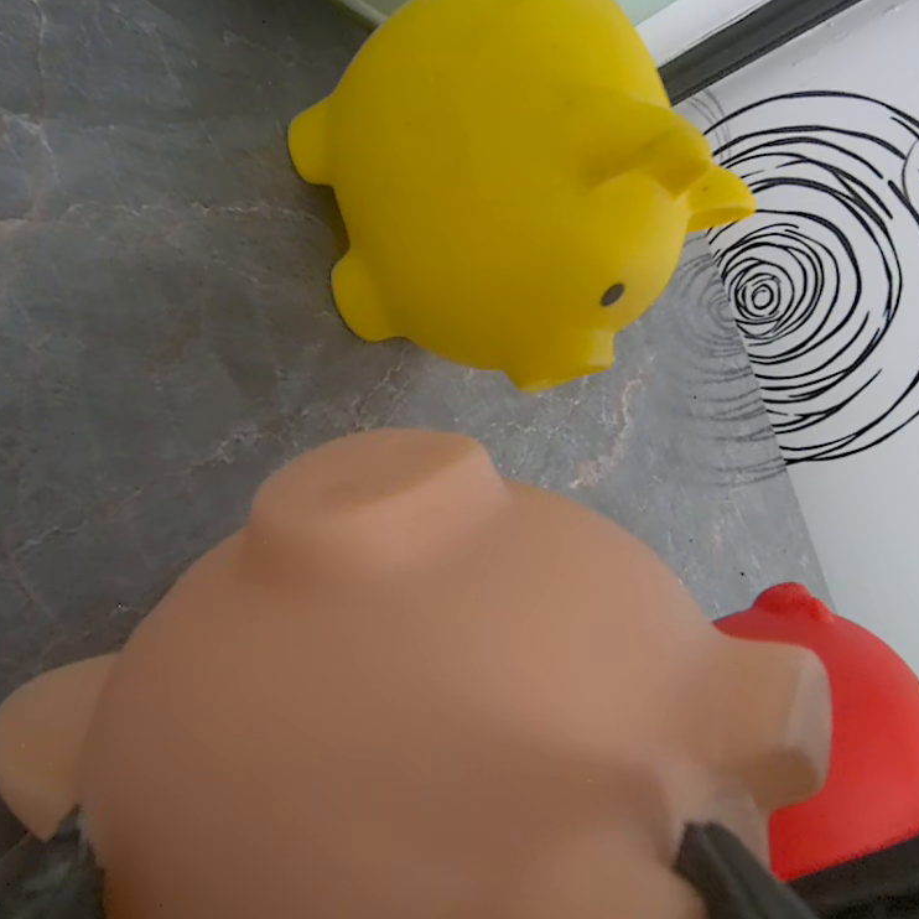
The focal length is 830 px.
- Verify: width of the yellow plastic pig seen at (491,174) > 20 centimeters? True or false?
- False
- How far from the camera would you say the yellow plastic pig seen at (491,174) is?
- 21.8 centimeters
